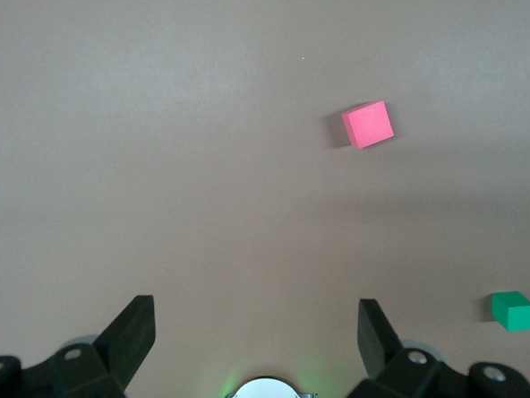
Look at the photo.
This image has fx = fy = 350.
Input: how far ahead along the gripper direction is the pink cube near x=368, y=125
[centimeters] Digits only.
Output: 39.6
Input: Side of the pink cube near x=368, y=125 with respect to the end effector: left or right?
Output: right
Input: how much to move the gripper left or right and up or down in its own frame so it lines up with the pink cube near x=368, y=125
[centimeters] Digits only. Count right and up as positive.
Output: [15.1, 12.5]
